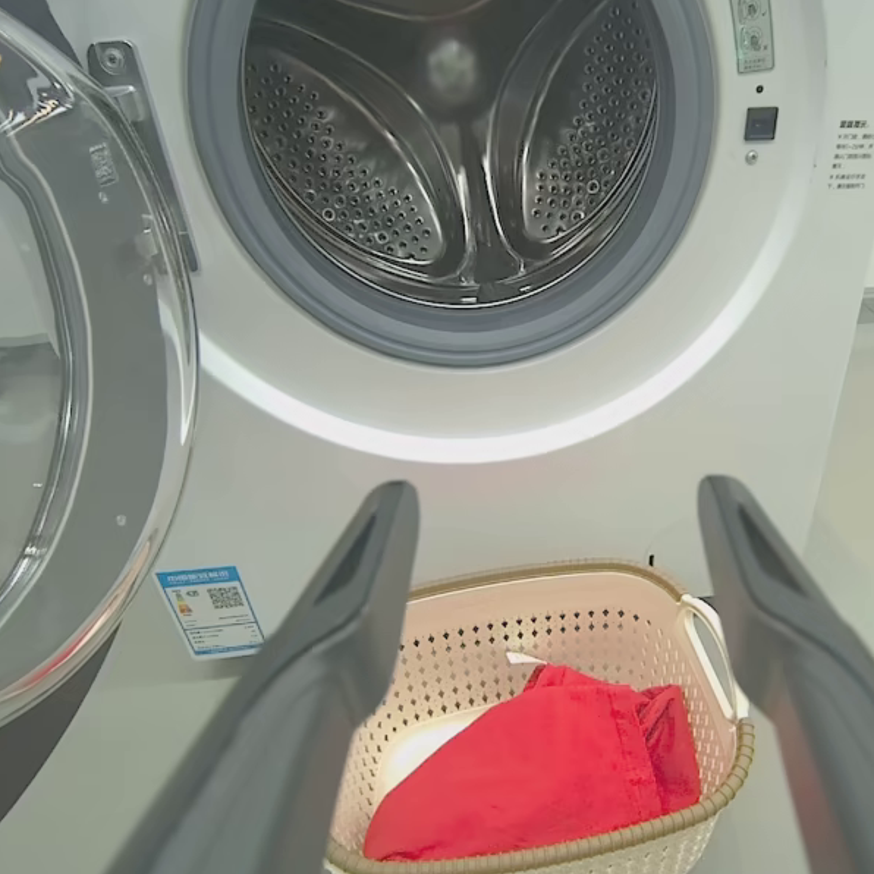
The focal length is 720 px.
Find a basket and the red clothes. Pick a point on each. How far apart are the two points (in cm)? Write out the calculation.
Basket: at (722, 776), depth ≈ 42.7 cm
Red clothes: at (547, 776), depth ≈ 44.8 cm
Difference across the image ≈ 10.5 cm
Depth difference = 44.8 − 42.7 = 2.1 cm
Distance = √(difference across the image² + depth difference²) = √(10.5² + 2.1²) = 10.7 cm
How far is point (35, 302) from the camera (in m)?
0.307
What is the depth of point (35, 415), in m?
0.308
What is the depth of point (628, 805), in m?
0.440
